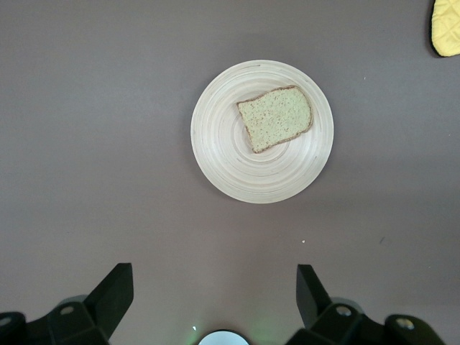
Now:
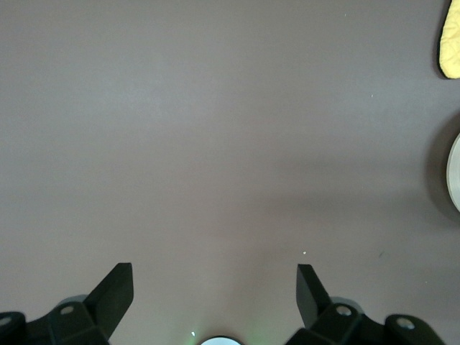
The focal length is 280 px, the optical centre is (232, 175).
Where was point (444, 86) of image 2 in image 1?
[438, 65]
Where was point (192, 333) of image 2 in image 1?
[194, 328]
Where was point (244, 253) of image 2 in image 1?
[243, 244]
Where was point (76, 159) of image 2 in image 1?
[70, 156]
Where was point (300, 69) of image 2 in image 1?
[290, 54]
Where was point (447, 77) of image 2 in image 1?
[441, 55]
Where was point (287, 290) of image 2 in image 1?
[288, 281]
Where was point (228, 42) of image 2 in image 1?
[216, 30]
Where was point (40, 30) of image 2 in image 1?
[29, 27]
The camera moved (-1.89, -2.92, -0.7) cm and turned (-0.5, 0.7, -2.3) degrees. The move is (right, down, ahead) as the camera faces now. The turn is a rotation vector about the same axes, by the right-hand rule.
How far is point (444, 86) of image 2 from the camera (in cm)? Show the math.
Match in image 1: (438, 65)
Lens distortion: small
Without the rotation = (438, 65) rotated by (0.5, -0.7, 2.3) degrees = (438, 71)
Parallax in y = 71 - 86 = -15 px
Pixels from centre = 71 - 175 = -104 px
Depth = (focal length * move down - pixels from centre * move ahead) / parallax = (280 * (-2.92) - (-104) * (-0.7)) / (-15) = (-817.6 - 72.8) / (-15) = -890.4 / (-15) = 59.4 cm
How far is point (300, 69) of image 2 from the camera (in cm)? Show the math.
Match in image 1: (290, 54)
Lens distortion: small
Without the rotation = (290, 54) rotated by (0.5, -0.7, 2.3) degrees = (292, 54)
Parallax in y = 54 - 69 = -15 px
Pixels from centre = 54 - 175 = -121 px
Depth = (focal length * move down - pixels from centre * move ahead) / parallax = (280 * (-2.92) - (-121) * (-0.7)) / (-15) = (-817.6 - 84.7) / (-15) = -902.3 / (-15) = 60.2 cm
